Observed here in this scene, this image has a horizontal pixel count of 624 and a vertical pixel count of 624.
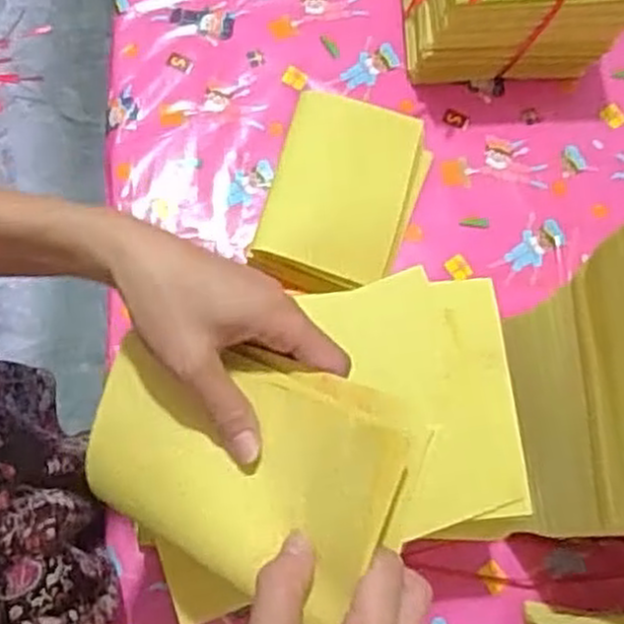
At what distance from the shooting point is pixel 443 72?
2.312ft

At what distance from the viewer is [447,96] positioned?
0.716m

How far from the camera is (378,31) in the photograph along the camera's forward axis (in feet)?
2.371

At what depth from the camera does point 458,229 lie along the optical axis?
0.697 metres

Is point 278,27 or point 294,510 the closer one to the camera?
point 294,510

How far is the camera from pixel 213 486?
39.0cm

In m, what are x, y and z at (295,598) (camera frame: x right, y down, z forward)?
(-0.008, 0.125, 0.347)

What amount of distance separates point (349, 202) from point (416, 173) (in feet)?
0.206

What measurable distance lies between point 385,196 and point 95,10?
1.121 metres

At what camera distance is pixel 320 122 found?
0.665 meters

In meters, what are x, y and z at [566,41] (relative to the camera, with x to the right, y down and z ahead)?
(0.212, -0.227, 0.665)

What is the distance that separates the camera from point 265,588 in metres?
0.347

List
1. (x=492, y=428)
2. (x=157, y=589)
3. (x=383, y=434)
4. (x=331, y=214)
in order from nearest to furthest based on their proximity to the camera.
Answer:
(x=383, y=434), (x=492, y=428), (x=157, y=589), (x=331, y=214)

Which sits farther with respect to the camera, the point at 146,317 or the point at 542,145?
the point at 542,145

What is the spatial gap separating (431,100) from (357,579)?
0.488m

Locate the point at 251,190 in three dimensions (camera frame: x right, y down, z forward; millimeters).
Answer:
(-53, -106, 679)

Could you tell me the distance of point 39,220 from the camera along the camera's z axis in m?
0.354

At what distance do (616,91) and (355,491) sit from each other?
543 millimetres

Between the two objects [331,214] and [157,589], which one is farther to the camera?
[331,214]

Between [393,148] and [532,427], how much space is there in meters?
0.248

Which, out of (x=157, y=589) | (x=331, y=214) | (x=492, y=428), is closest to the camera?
(x=492, y=428)

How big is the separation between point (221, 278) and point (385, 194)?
31.5cm

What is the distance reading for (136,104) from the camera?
683mm
